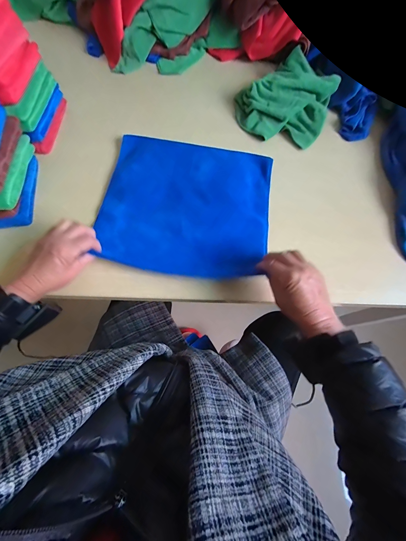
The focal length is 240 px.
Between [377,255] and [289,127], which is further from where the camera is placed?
[289,127]

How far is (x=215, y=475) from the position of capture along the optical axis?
0.479 feet

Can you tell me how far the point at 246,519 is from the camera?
0.134 metres

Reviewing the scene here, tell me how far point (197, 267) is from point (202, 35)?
687 mm

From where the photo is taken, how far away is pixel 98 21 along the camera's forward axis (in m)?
0.624

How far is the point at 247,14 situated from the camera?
596mm

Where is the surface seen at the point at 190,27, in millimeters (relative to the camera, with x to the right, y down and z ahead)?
(-34, -663, 640)

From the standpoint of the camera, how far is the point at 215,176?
1.570 feet

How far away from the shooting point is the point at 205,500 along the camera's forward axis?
0.437 ft

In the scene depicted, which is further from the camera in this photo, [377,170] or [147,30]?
[147,30]

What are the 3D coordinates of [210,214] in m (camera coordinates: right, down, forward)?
(0.014, -0.108, 0.455)

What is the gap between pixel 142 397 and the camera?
0.656 feet

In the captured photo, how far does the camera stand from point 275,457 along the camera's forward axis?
17.7cm

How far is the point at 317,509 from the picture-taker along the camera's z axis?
0.155 metres

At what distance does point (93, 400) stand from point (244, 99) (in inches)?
26.46

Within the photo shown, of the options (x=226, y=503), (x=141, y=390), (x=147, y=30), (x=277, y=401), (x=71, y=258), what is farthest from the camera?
(x=147, y=30)

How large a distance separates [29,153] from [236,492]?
1.978 feet

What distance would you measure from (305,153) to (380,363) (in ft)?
1.565

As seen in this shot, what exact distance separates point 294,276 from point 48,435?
0.303m

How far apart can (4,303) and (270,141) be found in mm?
601

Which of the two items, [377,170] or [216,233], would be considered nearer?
[216,233]

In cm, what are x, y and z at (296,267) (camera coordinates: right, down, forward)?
(13.5, -0.4, 34.0)

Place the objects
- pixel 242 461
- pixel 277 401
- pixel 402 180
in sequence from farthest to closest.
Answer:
pixel 402 180
pixel 277 401
pixel 242 461
